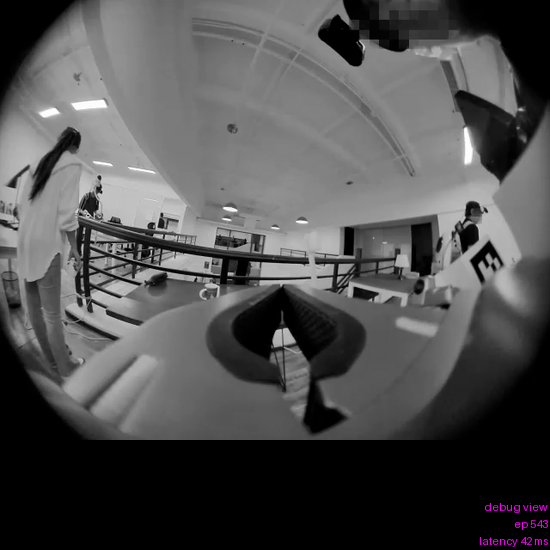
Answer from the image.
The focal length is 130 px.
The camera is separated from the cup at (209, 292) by 2.0 feet.
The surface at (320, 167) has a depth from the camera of 10.6 feet.
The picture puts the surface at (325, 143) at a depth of 8.3 feet.
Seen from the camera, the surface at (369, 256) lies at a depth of 14.9 feet.
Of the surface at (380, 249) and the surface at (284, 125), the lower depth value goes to the surface at (284, 125).
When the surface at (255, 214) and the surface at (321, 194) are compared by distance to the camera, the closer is the surface at (321, 194).
